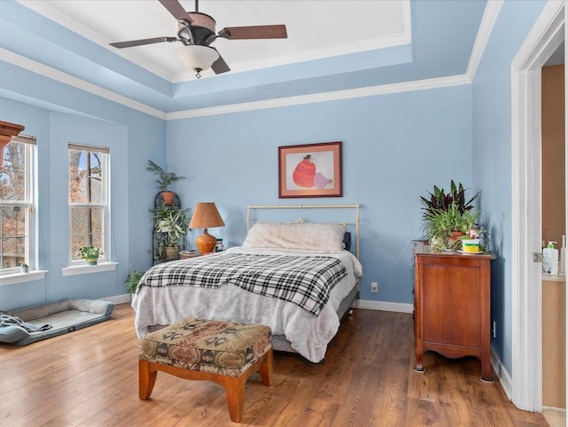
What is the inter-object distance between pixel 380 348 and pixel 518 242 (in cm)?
147

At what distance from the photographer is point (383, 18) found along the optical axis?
3238mm

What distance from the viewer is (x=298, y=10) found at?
3.13 m

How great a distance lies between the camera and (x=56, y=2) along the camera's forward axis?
2988 millimetres

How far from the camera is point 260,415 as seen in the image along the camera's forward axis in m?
2.07

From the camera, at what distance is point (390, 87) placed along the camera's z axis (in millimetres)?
4210

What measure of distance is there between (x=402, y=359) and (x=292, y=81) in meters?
3.03

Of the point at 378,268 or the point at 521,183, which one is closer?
the point at 521,183

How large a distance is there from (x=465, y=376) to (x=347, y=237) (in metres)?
2.00

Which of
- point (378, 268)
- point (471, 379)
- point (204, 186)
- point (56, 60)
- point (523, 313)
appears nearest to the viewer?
point (523, 313)

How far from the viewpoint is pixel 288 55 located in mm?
4027

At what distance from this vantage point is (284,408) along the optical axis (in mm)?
2143

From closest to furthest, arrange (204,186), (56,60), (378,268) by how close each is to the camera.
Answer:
(56,60)
(378,268)
(204,186)

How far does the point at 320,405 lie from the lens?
2174 mm

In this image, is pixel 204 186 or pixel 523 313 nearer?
pixel 523 313

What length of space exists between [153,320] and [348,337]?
1750mm

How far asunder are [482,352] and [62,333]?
362 centimetres

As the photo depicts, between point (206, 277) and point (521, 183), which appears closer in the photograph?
point (521, 183)

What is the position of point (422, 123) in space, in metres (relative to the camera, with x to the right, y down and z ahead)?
(1.60, -1.03, 4.13)

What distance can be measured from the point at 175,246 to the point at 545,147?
4.39 m

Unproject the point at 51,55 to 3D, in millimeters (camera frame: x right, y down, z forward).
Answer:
(-2188, -1484, 3404)

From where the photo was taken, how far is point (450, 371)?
2620 mm

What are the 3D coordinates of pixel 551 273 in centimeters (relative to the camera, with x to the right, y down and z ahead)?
(159, 36, 213)
